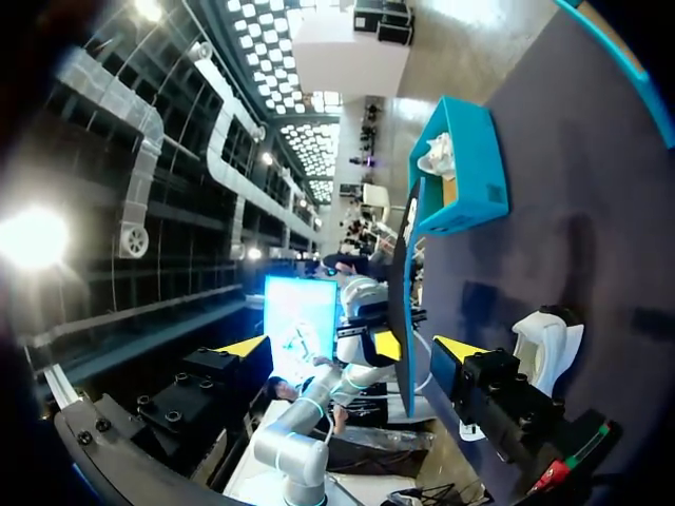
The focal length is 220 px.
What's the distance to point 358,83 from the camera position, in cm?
444.8
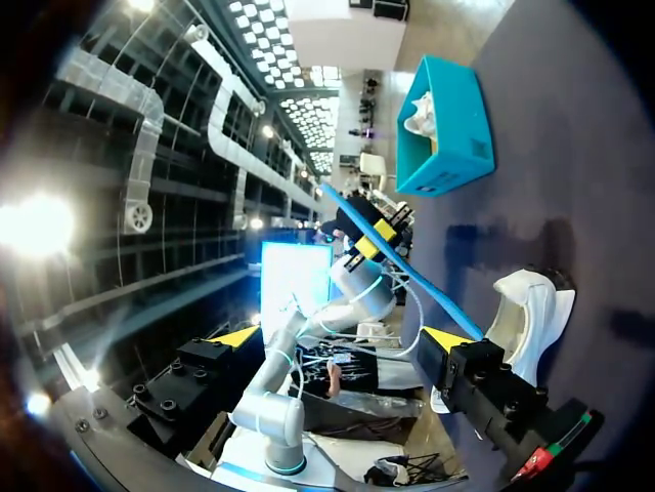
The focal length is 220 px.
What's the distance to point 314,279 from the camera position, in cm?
187.2
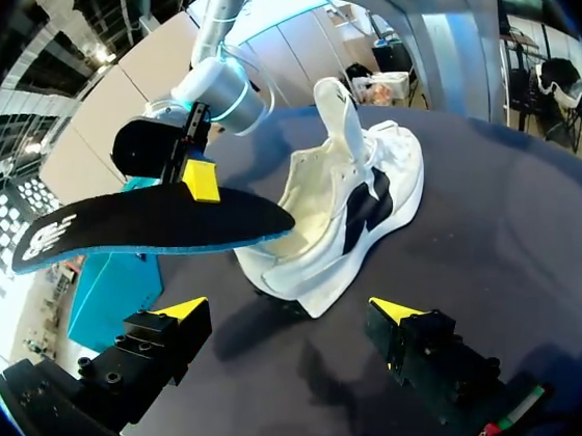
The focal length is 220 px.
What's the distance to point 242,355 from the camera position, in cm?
22.9
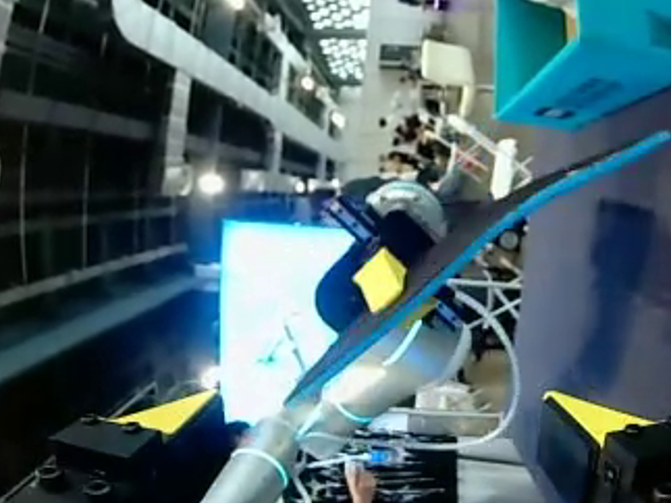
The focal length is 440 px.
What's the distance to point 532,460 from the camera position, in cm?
70.5
